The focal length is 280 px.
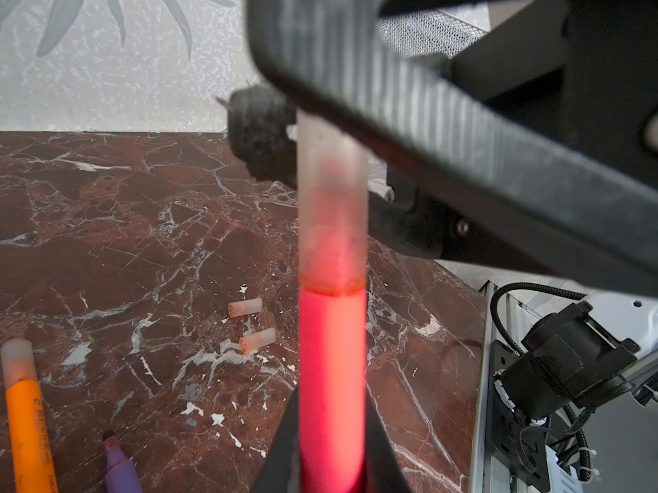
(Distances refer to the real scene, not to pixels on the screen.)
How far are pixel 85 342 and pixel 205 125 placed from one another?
58.0 cm

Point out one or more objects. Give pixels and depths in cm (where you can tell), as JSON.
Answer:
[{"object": "uncapped purple pen", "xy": [121, 464], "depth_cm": 18.3}, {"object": "capped orange pen", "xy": [25, 418], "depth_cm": 18.2}, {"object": "translucent pen cap", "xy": [332, 213]}, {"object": "pink-red pen", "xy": [332, 376], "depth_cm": 5.6}]

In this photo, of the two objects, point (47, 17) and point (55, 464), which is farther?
point (47, 17)

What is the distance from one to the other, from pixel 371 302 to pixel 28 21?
0.608 m

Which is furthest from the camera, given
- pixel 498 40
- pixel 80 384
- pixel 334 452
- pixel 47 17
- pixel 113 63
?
pixel 113 63

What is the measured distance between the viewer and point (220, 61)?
0.634 m

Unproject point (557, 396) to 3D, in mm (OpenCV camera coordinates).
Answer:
(268, 164, 319)

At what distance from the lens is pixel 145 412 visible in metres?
0.219

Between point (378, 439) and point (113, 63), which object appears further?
point (113, 63)

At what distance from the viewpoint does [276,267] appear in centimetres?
40.2

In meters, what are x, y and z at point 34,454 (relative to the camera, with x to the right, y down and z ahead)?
(-0.179, 0.118, 0.172)

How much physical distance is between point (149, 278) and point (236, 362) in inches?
5.28

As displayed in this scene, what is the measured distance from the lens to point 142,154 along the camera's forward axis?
482 mm

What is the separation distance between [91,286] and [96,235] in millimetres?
75

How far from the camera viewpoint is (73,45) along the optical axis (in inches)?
17.02

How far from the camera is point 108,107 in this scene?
1.672 ft

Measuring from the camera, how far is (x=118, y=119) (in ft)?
1.744

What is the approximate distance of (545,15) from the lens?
0.230 ft
